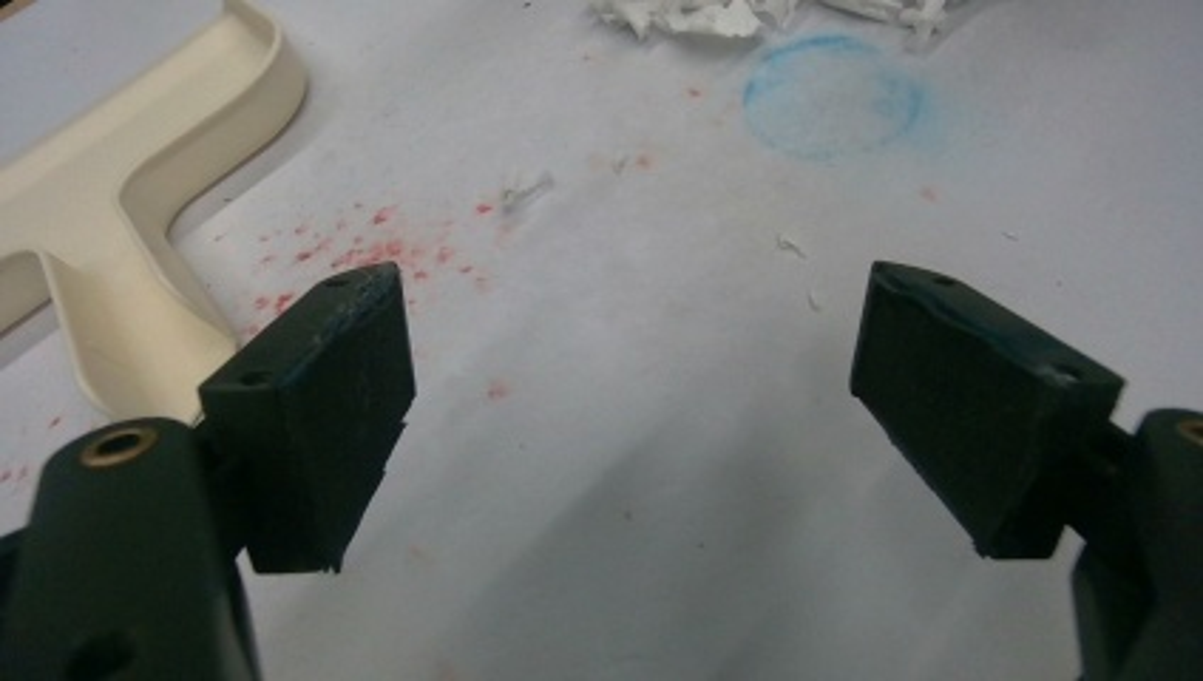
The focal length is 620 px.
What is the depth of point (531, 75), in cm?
19.7
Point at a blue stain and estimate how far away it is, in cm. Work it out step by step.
Pixel: (832, 106)
Edges: (748, 114), (911, 79)
Apparent size = sqrt((911 - 748)^2 + (114 - 79)^2) = 167 px
True size: about 4.3 cm
Depth = focal length * true size / apparent size = 620 * 4.3 / 167 = 16.0 cm
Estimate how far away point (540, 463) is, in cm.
12.9
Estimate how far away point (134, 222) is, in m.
0.17
